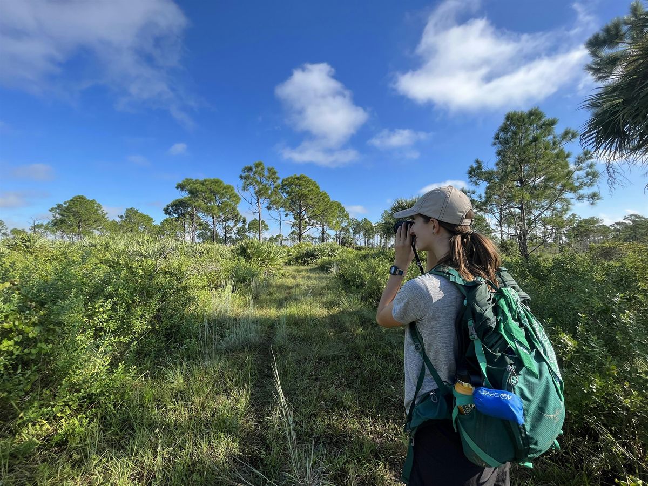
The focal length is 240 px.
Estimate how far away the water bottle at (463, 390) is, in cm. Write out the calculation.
Edges: (461, 375), (468, 413)
Physical size ~ 14.4 cm
Size in the image = sqrt((468 - 461)**2 + (413 - 375)**2) = 39 px
Distance from the camera = focal length * physical size / size in the image = 240 * 14.4 / 39 = 88.6 cm
